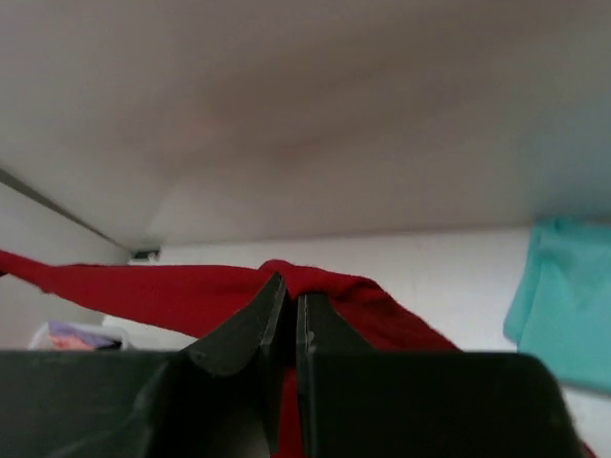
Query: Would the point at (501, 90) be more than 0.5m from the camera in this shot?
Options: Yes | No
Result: No
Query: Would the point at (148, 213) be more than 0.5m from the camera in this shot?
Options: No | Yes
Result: Yes
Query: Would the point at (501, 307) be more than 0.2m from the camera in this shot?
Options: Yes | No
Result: Yes
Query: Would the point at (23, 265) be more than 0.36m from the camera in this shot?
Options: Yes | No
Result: No
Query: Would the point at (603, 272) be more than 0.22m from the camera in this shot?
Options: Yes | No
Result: Yes
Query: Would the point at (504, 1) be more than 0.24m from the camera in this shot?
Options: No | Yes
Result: Yes
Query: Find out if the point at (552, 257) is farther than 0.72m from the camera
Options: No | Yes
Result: No
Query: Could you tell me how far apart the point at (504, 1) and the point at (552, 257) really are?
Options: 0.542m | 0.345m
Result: 0.345m
